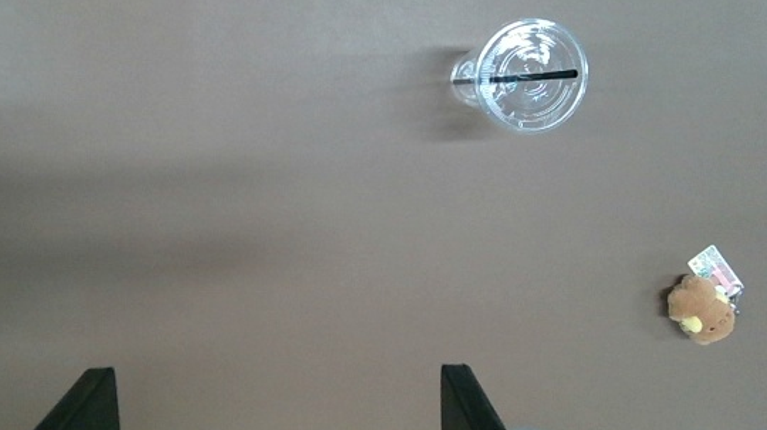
Operator: Tell me how wide the brown plush at pixel (702, 311) is.
Robot: 0.075 m
Operator: Depth estimate for the brown plush at pixel (702, 311), please.
Robot: 0.618 m
